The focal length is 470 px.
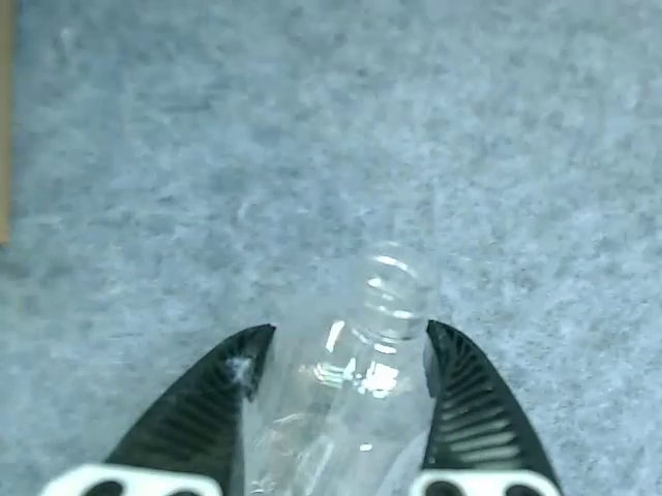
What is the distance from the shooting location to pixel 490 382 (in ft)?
0.326

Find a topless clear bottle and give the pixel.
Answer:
(363, 363)

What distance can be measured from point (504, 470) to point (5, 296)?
0.145 m

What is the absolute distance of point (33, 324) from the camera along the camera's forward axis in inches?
5.67

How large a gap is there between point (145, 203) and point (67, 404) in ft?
0.238

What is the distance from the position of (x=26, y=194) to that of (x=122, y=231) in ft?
0.093

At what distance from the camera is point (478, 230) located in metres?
0.143

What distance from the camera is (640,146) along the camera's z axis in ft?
0.456

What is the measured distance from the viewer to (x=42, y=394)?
0.150 meters

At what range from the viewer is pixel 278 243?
0.141 metres

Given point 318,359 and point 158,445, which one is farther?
point 318,359

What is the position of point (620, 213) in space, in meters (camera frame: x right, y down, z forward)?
(0.085, -0.011, 0.143)

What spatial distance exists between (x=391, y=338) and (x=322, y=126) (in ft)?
0.220

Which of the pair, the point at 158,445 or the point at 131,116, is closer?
the point at 158,445

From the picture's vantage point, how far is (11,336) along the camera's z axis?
0.144m

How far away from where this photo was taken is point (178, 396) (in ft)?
0.297

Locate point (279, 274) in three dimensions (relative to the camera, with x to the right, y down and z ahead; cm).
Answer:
(-1.9, 0.8, 14.3)

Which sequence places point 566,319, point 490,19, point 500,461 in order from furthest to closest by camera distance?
point 566,319 > point 490,19 > point 500,461
